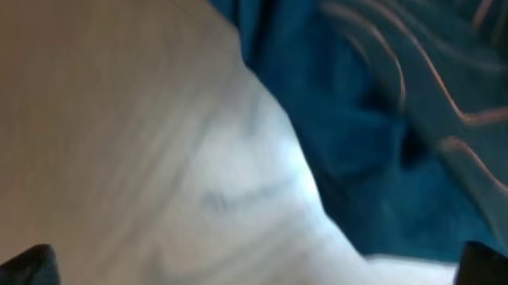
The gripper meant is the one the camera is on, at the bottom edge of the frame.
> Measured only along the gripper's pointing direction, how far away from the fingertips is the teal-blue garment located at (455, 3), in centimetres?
9.9cm
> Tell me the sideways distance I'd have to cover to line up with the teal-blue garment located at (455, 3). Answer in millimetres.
right by 75mm
